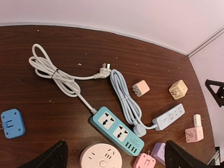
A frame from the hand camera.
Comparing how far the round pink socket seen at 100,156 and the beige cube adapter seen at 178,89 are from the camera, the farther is the beige cube adapter.
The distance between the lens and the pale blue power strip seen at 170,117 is 37.6 centimeters.
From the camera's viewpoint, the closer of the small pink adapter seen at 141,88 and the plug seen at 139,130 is the plug.
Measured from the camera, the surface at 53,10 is 32.6 centimeters away.
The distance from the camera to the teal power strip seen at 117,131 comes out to 28.0 centimeters.
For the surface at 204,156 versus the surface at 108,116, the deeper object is the surface at 204,156.
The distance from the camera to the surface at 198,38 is 58.6 centimeters.
